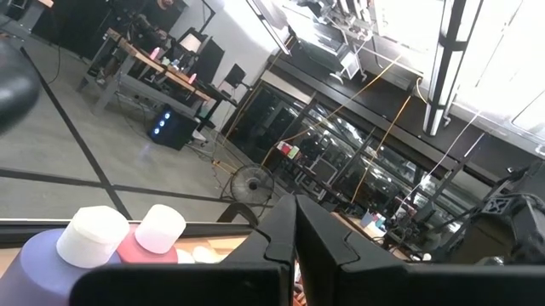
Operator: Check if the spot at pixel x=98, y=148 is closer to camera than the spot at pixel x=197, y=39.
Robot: yes
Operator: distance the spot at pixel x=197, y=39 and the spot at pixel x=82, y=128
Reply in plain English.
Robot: The estimated distance from the spot at pixel x=82, y=128 to the spot at pixel x=197, y=39 is 1.79 m.
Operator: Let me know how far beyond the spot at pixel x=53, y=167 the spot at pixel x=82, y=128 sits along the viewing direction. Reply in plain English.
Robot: With the spot at pixel x=53, y=167 set to zero depth, the spot at pixel x=82, y=128 sits at 0.69 m.
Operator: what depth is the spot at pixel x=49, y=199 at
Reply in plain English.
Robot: The depth of the spot at pixel x=49, y=199 is 1.52 m.
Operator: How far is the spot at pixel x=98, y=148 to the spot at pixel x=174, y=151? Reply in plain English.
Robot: The estimated distance from the spot at pixel x=174, y=151 to the spot at pixel x=98, y=148 is 1.15 m.
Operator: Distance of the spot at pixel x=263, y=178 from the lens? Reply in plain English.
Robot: In camera coordinates, the spot at pixel x=263, y=178 has a depth of 3.40 m.
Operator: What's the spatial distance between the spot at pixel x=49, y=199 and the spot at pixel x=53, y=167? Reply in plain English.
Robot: The vector from the spot at pixel x=49, y=199 to the spot at pixel x=53, y=167 has a length of 0.34 m.
